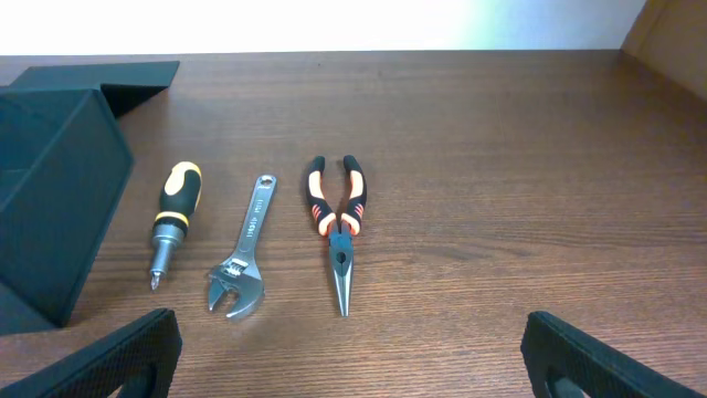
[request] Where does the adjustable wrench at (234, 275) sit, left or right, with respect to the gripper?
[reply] Left.
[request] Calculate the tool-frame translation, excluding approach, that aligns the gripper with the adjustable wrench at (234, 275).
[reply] Left: 0.084 meters / down: 0.087 meters.
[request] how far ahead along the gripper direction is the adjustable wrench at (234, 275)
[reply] 0.139 meters.
